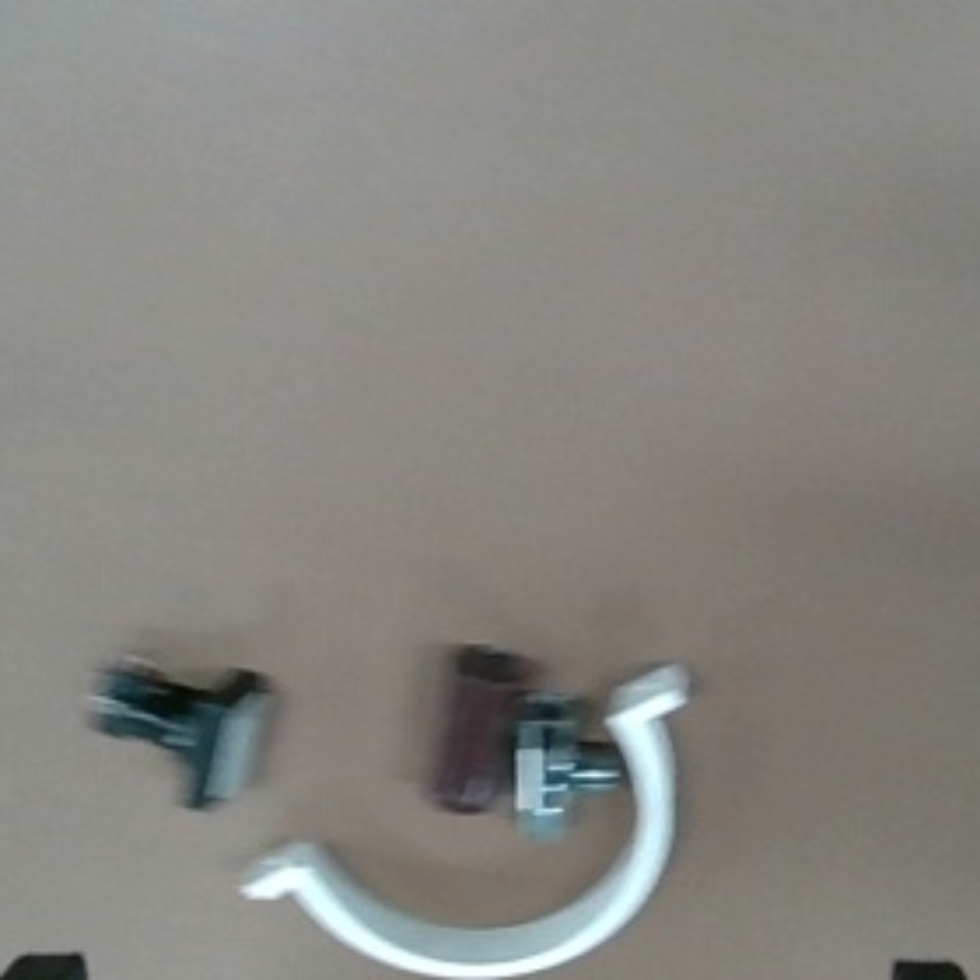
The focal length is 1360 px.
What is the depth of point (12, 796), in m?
0.573
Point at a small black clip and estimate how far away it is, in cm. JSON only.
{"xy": [197, 722], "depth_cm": 53.1}
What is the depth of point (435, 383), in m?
0.503
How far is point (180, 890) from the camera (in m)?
0.585
